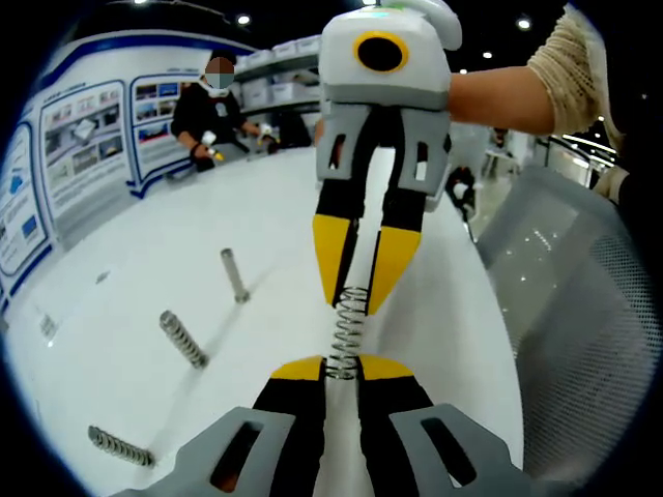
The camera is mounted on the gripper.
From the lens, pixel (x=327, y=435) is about 10.4 centimeters away.
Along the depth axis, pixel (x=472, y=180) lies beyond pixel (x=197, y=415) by 78.8 centimeters.
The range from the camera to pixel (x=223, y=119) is 108.6 centimeters.
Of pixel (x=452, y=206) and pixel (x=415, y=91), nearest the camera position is pixel (x=415, y=91).
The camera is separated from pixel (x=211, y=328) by 17.6 centimeters.
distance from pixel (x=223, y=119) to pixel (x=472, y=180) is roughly 149.6 centimeters
